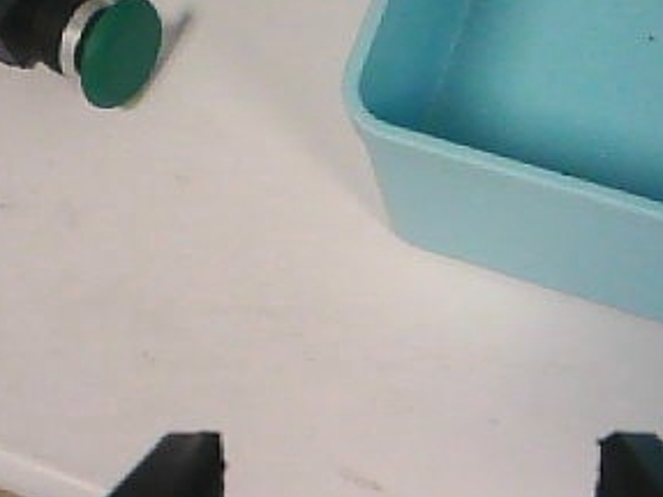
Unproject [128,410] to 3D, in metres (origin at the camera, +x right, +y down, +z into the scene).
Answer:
(-0.061, 0.049, 0.349)

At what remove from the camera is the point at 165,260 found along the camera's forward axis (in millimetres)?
365

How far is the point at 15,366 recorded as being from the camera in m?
0.356

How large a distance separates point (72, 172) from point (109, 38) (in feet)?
0.153

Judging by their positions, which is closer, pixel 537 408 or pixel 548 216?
pixel 548 216

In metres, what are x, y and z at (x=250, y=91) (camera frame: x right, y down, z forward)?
(-0.027, -0.053, 0.383)

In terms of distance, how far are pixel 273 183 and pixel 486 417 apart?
4.03 inches

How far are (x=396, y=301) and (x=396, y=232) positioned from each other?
22mm

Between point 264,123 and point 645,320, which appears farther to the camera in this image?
point 264,123

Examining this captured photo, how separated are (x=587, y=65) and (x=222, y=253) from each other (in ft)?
0.444

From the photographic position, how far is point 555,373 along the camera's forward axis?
34.4 centimetres

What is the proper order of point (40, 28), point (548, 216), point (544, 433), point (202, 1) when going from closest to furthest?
point (548, 216)
point (544, 433)
point (40, 28)
point (202, 1)

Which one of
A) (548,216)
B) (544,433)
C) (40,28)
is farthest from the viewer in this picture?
(40,28)

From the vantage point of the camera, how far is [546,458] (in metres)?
0.336

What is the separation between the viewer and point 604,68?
37.1 centimetres

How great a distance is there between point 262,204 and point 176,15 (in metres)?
0.077

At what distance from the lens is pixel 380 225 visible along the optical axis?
0.364 m

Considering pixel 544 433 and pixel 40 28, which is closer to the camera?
pixel 544 433

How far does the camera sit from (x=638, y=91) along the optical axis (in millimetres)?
368

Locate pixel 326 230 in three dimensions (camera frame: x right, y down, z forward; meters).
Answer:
(-0.001, -0.006, 0.365)

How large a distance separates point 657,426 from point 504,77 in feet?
0.405

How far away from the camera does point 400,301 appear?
13.97 inches

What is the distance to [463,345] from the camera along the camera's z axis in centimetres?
34.9
